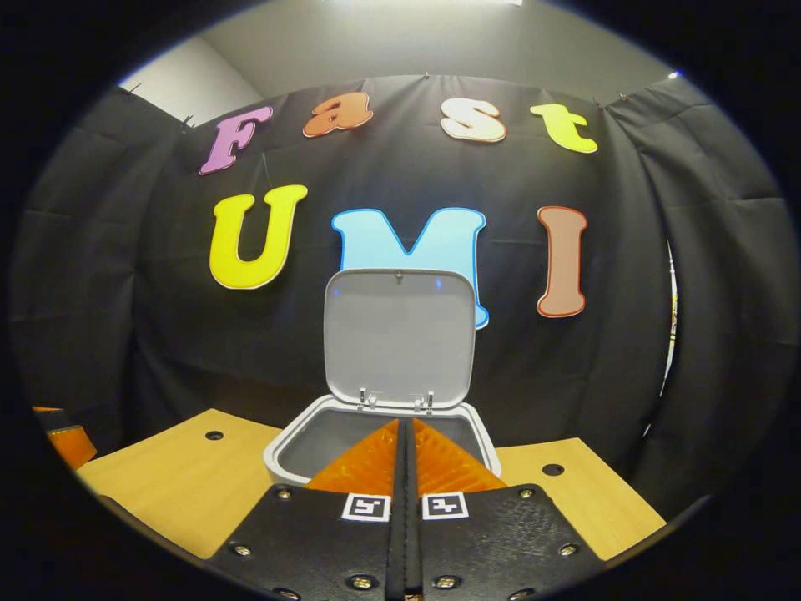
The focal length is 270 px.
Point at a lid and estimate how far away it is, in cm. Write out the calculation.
Pixel: (400, 332)
Edge pixels: (323, 335), (474, 340)
Size in pixels = √((474 − 323)² + (340 − 335)²) = 151 px
True size ≈ 18.9 cm
Depth = focal length × true size ÷ size in pixels = 270 × 18.9 ÷ 151 = 33.8 cm
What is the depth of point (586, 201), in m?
0.515
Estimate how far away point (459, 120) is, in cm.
53.7
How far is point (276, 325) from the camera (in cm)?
57.7
